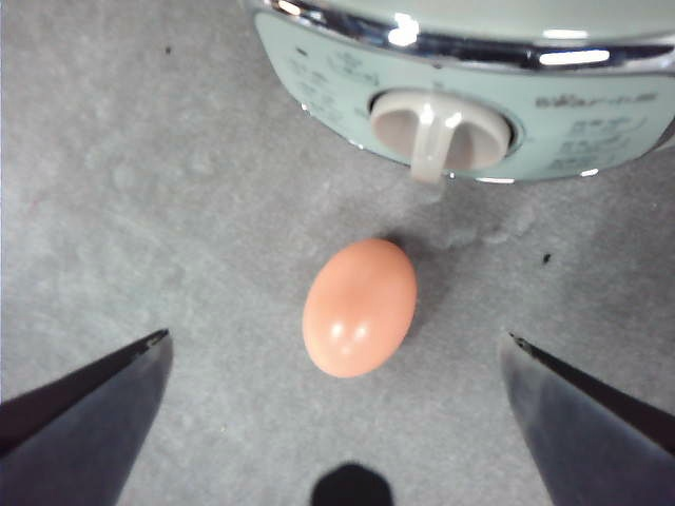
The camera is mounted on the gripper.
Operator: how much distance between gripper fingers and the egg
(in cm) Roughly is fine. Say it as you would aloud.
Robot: Five centimetres
